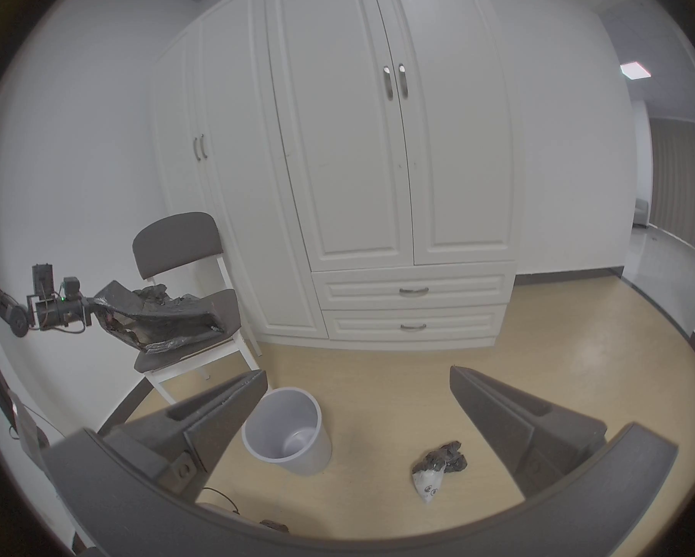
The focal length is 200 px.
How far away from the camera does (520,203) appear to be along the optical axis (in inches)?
19.71

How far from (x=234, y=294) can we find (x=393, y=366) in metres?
0.746

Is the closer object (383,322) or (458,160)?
(458,160)

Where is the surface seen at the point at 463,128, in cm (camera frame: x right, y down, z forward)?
(34.4, -44.7, 44.8)

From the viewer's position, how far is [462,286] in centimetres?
67.6

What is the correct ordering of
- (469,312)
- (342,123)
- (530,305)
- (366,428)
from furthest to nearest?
(530,305), (469,312), (366,428), (342,123)

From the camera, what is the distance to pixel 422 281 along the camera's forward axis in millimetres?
704

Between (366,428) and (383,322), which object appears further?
(383,322)

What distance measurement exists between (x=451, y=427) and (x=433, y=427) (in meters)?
0.060

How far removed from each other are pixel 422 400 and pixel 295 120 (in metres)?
1.087

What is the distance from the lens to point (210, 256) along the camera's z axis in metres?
0.740

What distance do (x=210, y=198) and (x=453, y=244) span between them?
1002 millimetres

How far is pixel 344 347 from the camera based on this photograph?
96.7 cm

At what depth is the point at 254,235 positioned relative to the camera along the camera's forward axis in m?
0.774

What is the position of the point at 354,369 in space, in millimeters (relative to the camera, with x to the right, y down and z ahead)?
(33, 414, 861)

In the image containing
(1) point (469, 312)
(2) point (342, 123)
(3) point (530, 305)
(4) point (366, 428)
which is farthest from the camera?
(3) point (530, 305)

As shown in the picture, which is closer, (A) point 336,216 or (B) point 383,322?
(A) point 336,216

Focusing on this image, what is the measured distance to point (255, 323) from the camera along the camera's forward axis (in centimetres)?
103.6

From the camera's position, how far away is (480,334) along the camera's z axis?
76.1cm

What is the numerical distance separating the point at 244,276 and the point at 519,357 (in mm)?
1339

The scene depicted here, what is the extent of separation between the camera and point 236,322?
563mm

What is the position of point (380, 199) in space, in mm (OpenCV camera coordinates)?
(106, -255, 612)
